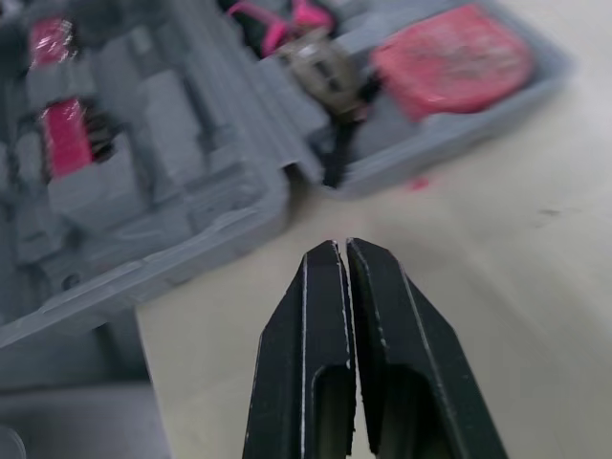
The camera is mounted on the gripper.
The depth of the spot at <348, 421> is 6.0 cm.
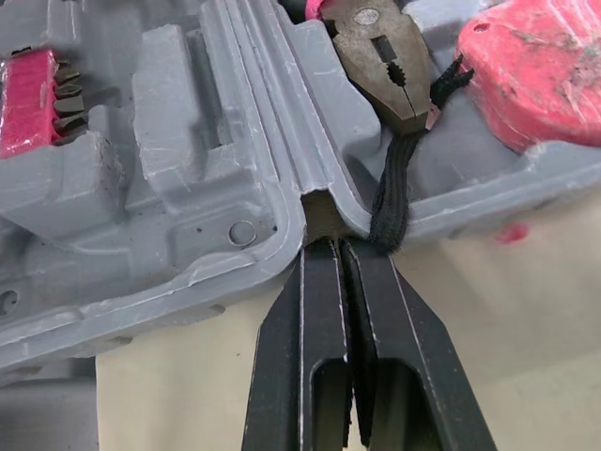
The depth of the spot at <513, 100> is 9.8 cm.
